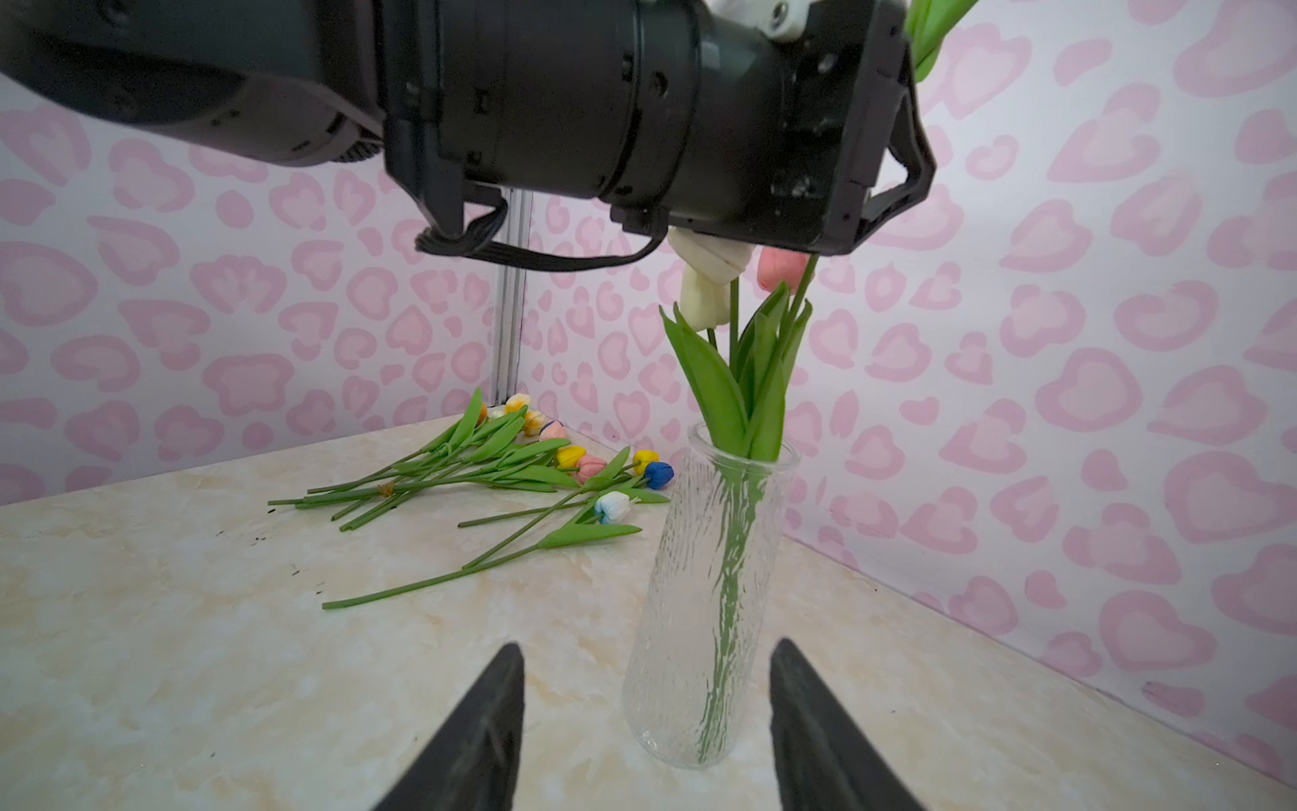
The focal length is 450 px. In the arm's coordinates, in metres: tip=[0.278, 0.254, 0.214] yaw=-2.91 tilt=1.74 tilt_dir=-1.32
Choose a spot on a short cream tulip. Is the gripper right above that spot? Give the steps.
Short cream tulip: pixel (701, 298)
Spot straight below the gripper: below the picture
Error right in the picture ≈ 0.026 m
Error up in the picture ≈ 0.186 m
Picture right, in the arm's axes = (cos(yaw), sin(yaw)) = (cos(-2.91), sin(-2.91)) = (-0.973, -0.230)
Picture up, in the arm's axes = (-sin(yaw), cos(yaw)) = (0.230, -0.973)
Move = error right × picture right + error up × picture up = 0.026 × (-0.973, -0.230) + 0.186 × (0.230, -0.973) = (0.017, -0.187) m
New position = tip + move = (0.278, 0.254) + (0.017, -0.187) = (0.295, 0.067) m
Distance to move = √(0.017² + (-0.187)²) = 0.188 m
Lined up (within 0.02 m)? 0.188 ≥ 0.02, so no
